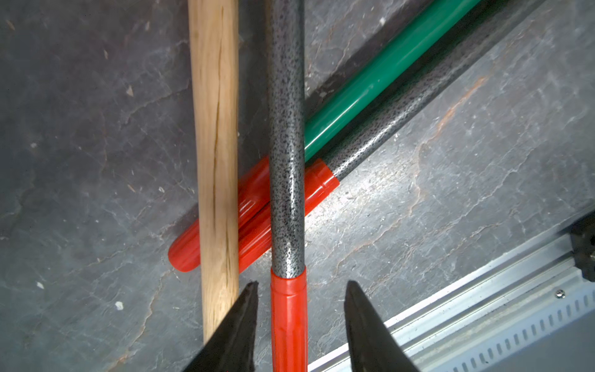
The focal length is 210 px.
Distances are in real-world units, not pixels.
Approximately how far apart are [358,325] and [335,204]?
11.2 cm

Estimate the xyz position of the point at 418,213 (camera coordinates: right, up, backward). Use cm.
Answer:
(10.9, -2.7, -18.9)

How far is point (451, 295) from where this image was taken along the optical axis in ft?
0.707

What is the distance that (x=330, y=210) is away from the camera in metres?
0.179

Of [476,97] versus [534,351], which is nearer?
[476,97]

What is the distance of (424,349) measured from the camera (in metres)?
0.227

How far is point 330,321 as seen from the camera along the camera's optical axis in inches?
8.05

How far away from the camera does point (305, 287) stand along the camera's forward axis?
0.452 feet

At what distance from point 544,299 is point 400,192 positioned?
0.217m

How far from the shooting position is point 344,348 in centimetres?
21.4

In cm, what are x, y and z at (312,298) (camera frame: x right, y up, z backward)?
(1.3, -10.4, -19.7)

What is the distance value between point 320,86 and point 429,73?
0.073 metres

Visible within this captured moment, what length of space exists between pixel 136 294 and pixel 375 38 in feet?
0.896

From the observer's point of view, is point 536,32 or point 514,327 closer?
point 536,32

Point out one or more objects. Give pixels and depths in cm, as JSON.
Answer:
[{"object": "wooden handle", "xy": [214, 128], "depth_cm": 11.9}, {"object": "counter", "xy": [97, 128], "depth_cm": 14.7}, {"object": "red grip", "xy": [288, 322], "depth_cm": 13.5}, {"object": "green hoe", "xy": [380, 73], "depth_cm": 13.8}, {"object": "small hoe", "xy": [286, 128], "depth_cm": 11.7}]

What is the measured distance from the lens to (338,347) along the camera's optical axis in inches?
8.36

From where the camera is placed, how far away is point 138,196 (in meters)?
0.160

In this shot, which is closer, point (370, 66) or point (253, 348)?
point (253, 348)
